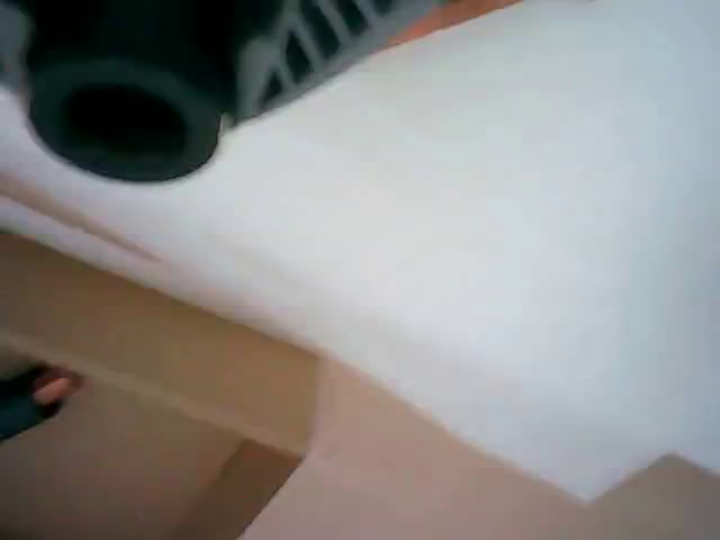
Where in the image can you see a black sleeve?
[123, 107]

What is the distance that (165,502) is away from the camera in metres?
0.236
